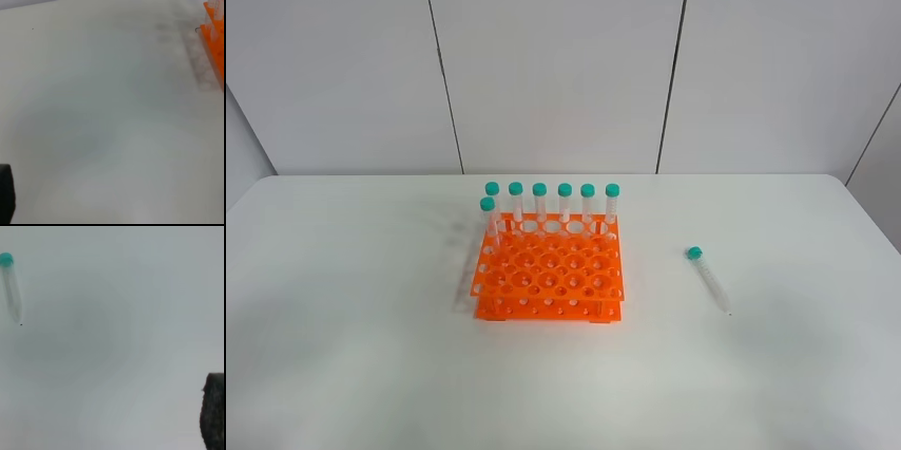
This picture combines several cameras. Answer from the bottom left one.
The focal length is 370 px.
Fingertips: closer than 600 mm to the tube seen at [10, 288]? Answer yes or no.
yes
